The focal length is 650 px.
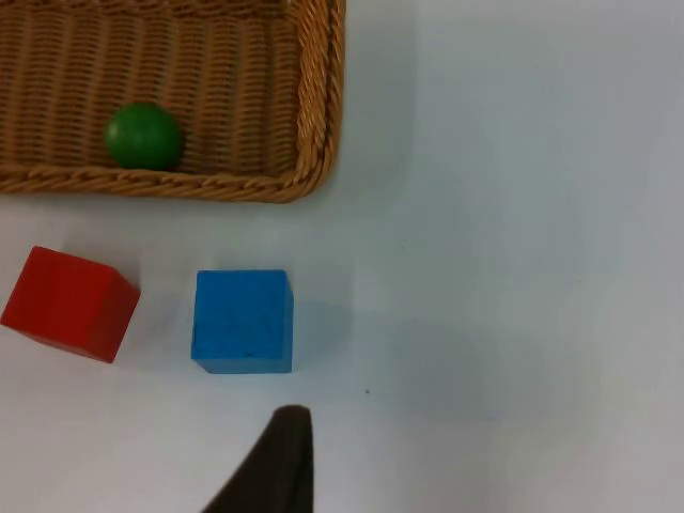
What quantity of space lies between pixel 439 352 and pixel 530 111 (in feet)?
0.59

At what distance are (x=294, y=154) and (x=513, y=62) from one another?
0.17 metres

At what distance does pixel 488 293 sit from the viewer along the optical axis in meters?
0.40

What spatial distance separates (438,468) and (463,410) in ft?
0.12

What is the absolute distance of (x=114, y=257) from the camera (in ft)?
1.37

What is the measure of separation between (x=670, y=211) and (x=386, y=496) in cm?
25.3

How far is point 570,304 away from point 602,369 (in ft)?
0.14

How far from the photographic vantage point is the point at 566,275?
16.00 inches

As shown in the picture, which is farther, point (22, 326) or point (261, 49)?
point (261, 49)

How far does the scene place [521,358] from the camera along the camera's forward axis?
39.0 cm

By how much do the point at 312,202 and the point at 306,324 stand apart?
0.08m

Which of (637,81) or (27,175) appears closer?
(27,175)

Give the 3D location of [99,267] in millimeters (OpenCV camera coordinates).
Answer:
(-134, -4, 365)

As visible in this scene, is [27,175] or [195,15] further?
[195,15]

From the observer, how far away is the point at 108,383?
0.39 metres

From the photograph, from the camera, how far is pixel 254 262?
41.5cm

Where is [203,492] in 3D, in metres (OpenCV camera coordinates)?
(-0.077, 0.122, 0.369)

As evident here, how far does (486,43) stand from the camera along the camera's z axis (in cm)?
46.7

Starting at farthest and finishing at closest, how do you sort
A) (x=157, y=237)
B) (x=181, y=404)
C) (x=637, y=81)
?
(x=637, y=81) → (x=157, y=237) → (x=181, y=404)

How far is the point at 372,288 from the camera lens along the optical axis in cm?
40.7

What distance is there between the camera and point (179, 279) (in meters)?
0.41

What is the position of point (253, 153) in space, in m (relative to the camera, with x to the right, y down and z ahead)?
(-0.057, -0.080, 0.425)

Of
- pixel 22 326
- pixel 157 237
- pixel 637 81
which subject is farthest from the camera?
pixel 637 81
